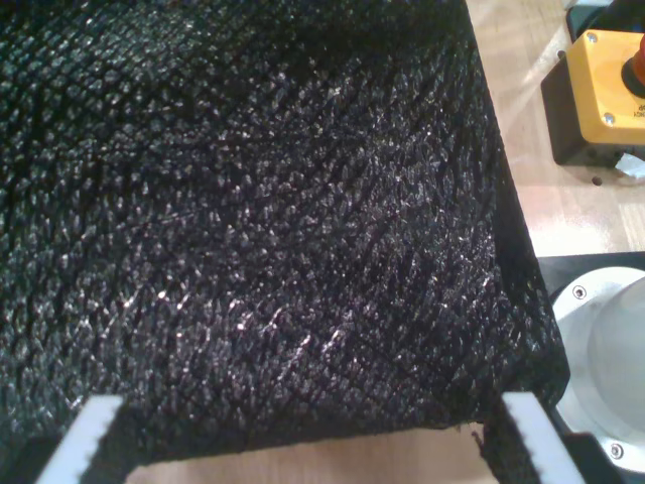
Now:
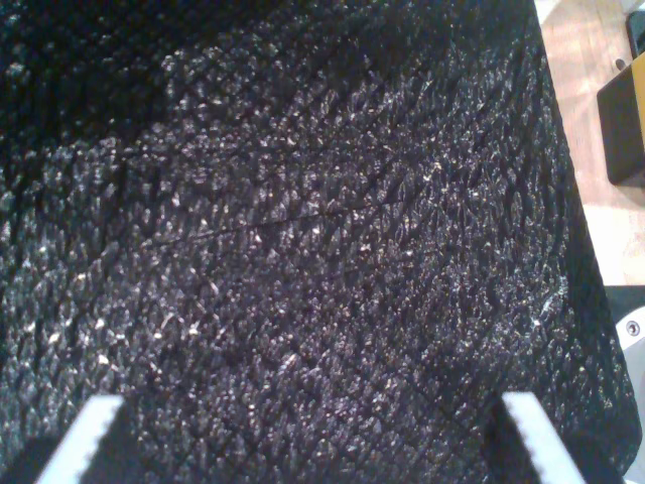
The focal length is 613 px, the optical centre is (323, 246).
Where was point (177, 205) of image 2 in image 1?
[146, 192]
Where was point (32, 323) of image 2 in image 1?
[24, 296]
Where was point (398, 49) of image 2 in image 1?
[340, 51]
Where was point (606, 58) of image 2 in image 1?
[548, 51]
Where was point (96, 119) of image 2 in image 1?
[75, 124]
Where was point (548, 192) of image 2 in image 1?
[478, 167]
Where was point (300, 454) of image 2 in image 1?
[259, 397]
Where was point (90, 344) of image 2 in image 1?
[73, 311]
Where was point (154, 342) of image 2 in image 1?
[129, 308]
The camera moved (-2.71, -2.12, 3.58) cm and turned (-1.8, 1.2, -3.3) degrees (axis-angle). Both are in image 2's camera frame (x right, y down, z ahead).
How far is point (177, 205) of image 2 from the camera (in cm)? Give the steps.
Same point in image 1: (146, 192)
Lens distortion: small
With the camera's turn undone = (146, 192) rotated by (1.8, -1.2, 3.3) degrees = (135, 162)
Shift in y = 162 - 205 = -43 px
Pixels from centre = 162 - 246 = -84 px
Depth = (focal length · move down - pixels from centre · move ahead) / shift = (613 · (-2.12) - (-84) · 3.58) / (-43) = (-1299.56 - (-300.72)) / (-43) = -998.84 / (-43) = 23.2 cm
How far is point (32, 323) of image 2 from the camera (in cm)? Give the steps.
Same point in image 1: (24, 296)
Lens distortion: small
With the camera's turn undone = (24, 296) rotated by (1.8, -1.2, 3.3) degrees = (7, 259)
Shift in y = 259 - 323 = -64 px
Pixels from centre = 259 - 246 = 13 px
Depth = (focal length · move down - pixels from centre · move ahead) / shift = (613 · (-2.12) - 13 · 3.58) / (-64) = (-1299.56 - 46.54) / (-64) = -1346.1 / (-64) = 21.0 cm
